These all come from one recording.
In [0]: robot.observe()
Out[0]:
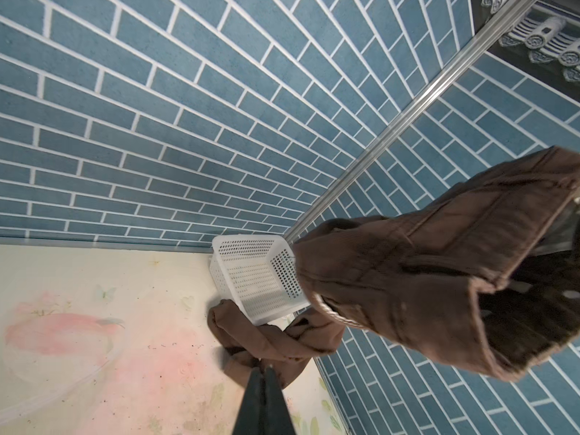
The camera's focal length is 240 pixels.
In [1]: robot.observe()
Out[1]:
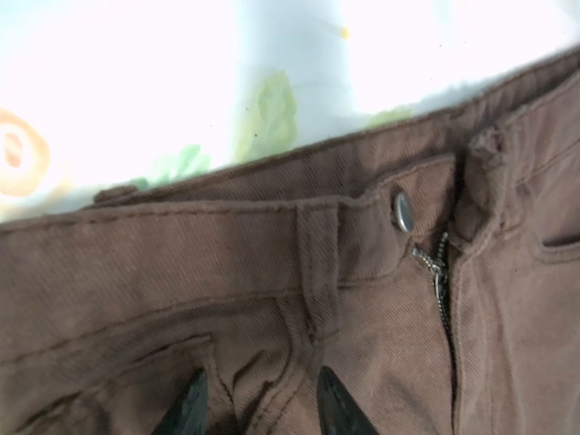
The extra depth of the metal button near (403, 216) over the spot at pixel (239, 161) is 2.4cm.
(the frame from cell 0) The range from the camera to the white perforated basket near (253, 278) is 85.6cm.
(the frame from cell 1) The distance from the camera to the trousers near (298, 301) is 10.0cm.
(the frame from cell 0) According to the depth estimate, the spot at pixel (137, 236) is 60.0cm from the camera.
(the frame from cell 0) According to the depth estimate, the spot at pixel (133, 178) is 48.6cm from the camera.
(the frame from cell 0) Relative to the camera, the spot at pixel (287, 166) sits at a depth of 70.2cm.
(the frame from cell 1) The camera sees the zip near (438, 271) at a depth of 13.3cm.
